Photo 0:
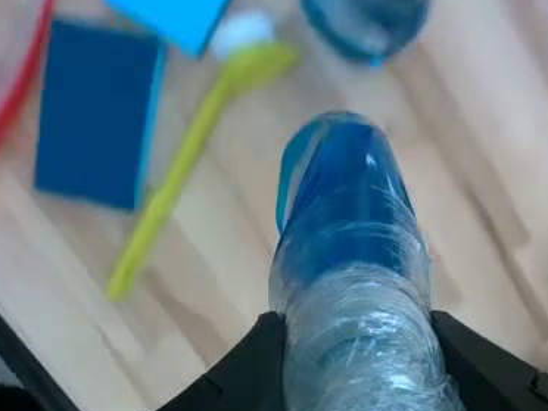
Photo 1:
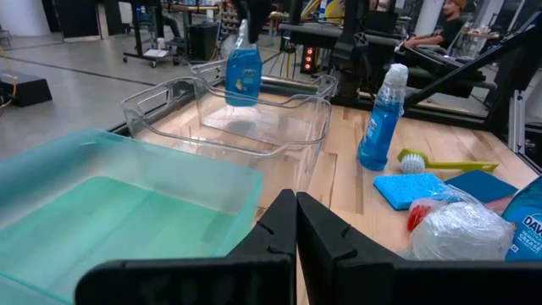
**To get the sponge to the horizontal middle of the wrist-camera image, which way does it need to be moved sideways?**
left

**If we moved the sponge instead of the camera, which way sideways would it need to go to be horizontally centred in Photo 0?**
right

